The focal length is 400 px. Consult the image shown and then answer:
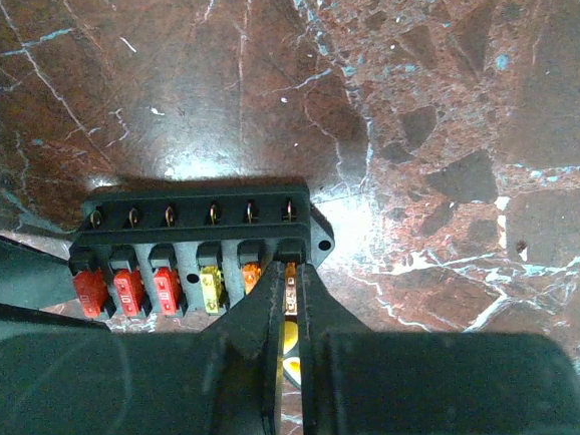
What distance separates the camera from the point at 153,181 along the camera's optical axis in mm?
162

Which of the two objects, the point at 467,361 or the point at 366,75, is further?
the point at 366,75

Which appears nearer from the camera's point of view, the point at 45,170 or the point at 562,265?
the point at 45,170

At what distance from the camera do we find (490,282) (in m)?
0.187

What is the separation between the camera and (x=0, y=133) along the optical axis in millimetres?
153

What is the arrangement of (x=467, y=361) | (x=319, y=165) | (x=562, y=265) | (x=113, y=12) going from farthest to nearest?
(x=562, y=265) > (x=319, y=165) > (x=113, y=12) > (x=467, y=361)

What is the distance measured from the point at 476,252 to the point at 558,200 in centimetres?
4.0

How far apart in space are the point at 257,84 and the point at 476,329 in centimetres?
16.3

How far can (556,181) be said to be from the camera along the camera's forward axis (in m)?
0.161

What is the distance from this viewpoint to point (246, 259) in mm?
144

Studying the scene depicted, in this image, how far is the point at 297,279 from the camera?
12.2 centimetres

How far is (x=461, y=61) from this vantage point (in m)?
0.138

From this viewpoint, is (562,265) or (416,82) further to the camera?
(562,265)

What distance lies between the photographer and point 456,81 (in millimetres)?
142

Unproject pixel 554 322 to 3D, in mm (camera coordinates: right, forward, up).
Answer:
(137, 200, -54)

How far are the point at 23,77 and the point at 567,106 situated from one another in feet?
0.657

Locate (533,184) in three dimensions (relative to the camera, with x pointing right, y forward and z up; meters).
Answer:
(0.101, 0.161, 0.014)

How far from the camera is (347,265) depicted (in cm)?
18.2

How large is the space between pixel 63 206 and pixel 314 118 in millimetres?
113

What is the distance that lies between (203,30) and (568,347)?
237mm

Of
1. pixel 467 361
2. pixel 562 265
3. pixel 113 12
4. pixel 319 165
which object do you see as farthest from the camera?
pixel 562 265

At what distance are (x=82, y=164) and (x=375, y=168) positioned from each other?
0.118 m

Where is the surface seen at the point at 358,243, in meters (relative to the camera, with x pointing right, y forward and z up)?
(0.031, 0.176, -0.012)
